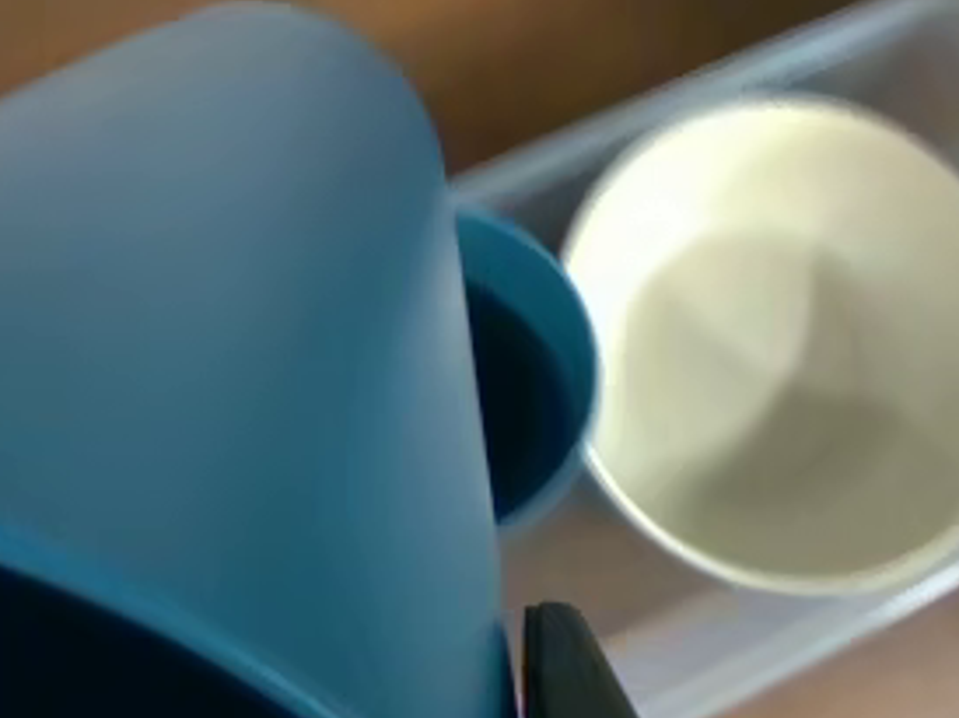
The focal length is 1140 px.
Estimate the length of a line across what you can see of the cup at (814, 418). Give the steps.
Real size ≈ 16.9 cm
Opposite edges: (774, 99), (837, 592)
Apparent size = √((837 − 774)² + (592 − 99)²) = 497 px
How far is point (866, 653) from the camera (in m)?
0.460
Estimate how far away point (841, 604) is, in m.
0.457
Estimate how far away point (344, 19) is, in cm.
50.1
